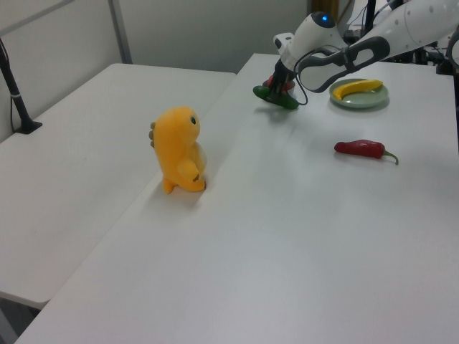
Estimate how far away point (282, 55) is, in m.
1.31
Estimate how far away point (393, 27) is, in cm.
102.5
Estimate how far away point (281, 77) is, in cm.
135.4
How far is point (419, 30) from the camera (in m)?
0.99
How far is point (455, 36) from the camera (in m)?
0.92
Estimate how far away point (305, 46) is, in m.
1.22
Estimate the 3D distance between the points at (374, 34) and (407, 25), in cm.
7.7
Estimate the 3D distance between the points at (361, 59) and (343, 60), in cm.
4.4
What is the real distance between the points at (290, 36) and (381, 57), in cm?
35.7
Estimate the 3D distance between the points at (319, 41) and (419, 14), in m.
0.29
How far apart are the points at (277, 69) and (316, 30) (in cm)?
20.4
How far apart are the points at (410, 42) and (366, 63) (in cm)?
10.7
